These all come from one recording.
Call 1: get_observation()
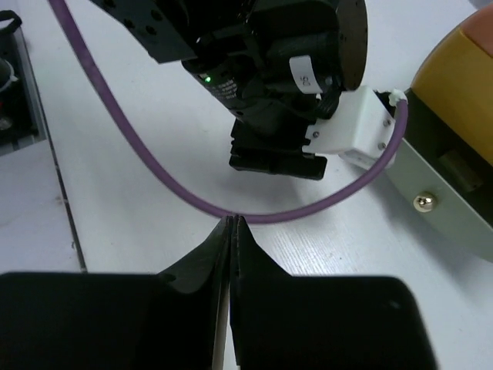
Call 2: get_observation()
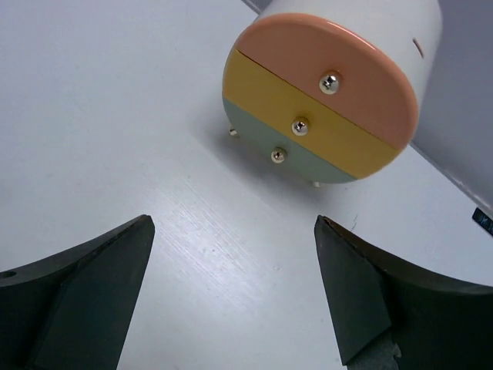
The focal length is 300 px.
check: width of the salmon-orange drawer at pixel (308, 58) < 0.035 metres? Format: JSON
{"value": false}
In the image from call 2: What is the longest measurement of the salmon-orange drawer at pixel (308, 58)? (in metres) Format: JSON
{"value_m": 0.186}
